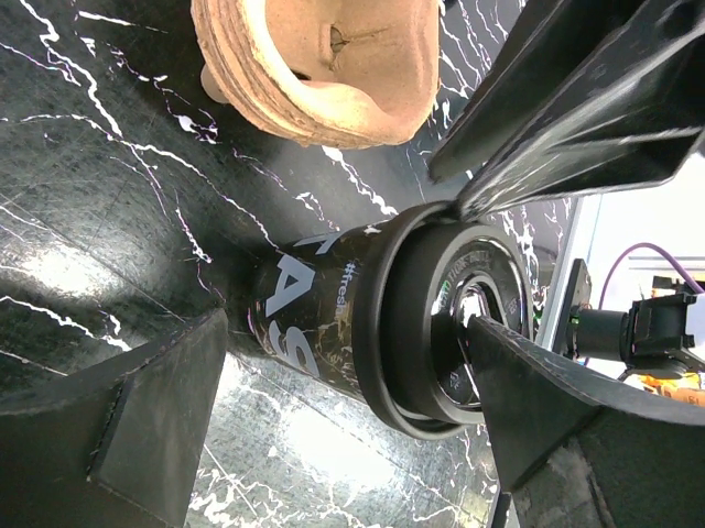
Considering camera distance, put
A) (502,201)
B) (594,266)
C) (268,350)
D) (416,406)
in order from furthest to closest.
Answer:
(594,266) → (268,350) → (502,201) → (416,406)

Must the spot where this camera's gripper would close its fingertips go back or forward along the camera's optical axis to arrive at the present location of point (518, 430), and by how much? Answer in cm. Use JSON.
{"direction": "back", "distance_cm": 4.6}

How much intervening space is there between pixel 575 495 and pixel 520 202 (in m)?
0.11

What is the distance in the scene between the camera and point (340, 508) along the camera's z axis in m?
0.26

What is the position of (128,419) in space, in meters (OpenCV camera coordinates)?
(-0.043, 0.029, 0.082)

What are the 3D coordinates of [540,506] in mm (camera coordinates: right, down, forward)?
(40, 51, 91)

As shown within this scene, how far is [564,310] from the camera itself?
543 millimetres

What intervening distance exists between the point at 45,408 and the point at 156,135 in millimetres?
139

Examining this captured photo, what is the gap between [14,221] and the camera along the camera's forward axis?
140mm

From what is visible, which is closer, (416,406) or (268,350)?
(416,406)

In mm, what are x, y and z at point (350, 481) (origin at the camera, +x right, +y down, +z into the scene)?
(-2, 132, 263)

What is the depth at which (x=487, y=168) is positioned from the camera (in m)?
0.14

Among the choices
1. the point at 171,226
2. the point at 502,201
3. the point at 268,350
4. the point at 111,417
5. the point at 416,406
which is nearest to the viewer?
the point at 111,417

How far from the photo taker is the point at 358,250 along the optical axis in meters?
0.15

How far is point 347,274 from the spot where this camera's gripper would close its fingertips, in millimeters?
17

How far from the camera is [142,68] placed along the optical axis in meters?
0.17

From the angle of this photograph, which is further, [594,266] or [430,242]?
[594,266]

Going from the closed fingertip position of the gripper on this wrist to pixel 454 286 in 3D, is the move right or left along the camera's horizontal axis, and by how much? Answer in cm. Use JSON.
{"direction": "right", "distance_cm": 3.5}

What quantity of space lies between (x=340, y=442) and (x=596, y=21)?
9.33 inches

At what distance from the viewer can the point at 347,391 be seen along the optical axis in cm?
15.7

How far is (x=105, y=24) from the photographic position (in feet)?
0.52

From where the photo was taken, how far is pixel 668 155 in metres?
0.15

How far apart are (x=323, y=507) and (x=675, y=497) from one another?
0.740 feet

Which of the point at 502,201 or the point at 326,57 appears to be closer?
the point at 502,201

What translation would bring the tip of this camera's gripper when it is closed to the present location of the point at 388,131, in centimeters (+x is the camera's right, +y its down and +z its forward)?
(1.6, -7.4, 2.4)

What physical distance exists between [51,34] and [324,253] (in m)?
0.12

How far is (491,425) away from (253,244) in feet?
0.45
